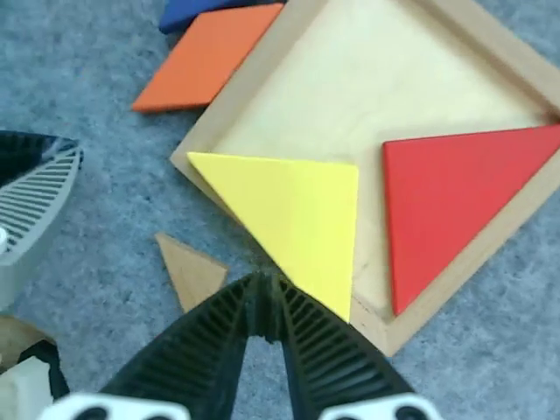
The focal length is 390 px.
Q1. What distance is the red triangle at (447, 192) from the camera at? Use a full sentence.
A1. The depth of the red triangle at (447, 192) is 14.8 cm.

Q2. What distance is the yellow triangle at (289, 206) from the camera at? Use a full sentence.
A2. The depth of the yellow triangle at (289, 206) is 15.5 cm.

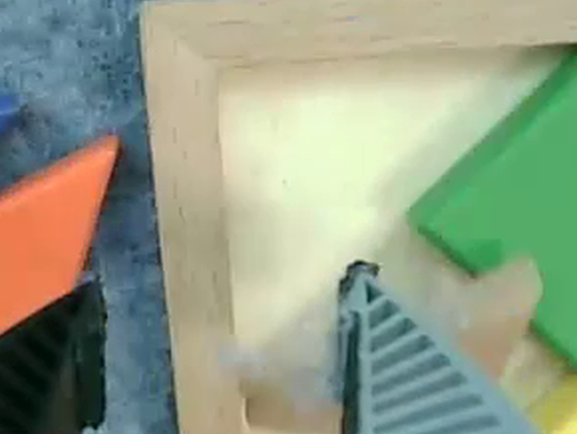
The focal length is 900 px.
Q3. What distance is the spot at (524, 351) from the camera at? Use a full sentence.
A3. The depth of the spot at (524, 351) is 14.2 cm.

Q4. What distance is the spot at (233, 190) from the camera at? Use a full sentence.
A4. The depth of the spot at (233, 190) is 13.2 cm.

